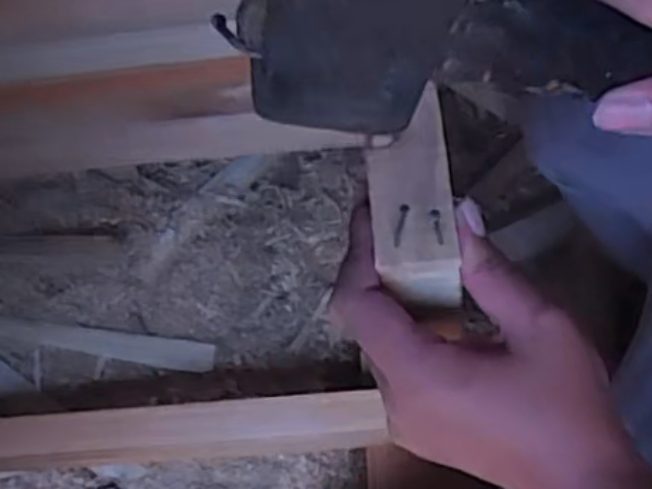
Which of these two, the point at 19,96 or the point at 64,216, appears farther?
the point at 64,216

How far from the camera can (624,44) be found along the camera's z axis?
27.3 centimetres

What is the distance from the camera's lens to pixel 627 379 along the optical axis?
47.2cm

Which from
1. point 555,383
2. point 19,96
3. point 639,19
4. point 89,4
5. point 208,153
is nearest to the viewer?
point 639,19

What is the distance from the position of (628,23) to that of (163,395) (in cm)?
57.2

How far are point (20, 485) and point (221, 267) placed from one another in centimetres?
24.9

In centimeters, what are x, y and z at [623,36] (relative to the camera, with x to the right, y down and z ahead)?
(9.5, -6.7, 27.2)

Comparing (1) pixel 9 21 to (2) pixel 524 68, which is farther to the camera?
(1) pixel 9 21

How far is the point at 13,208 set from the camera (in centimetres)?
81.8

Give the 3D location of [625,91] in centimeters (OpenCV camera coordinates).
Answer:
(9.9, -5.1, 28.0)

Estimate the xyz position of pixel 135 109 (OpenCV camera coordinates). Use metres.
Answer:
(-0.157, -0.111, 0.709)

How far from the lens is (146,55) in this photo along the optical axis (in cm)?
64.2

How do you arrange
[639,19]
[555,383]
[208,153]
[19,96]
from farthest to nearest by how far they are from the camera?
[208,153], [19,96], [555,383], [639,19]

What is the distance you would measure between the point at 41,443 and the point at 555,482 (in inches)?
17.89

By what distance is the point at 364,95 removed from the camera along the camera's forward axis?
10.81 inches

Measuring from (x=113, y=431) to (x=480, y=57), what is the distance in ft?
1.644

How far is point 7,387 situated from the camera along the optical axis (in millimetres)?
753

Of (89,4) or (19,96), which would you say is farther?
(19,96)

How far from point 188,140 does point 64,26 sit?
167 mm

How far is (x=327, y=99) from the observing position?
0.275 meters

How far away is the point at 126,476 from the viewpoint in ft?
2.369

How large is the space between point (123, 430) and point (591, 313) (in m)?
0.387

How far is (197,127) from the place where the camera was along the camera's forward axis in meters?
0.737
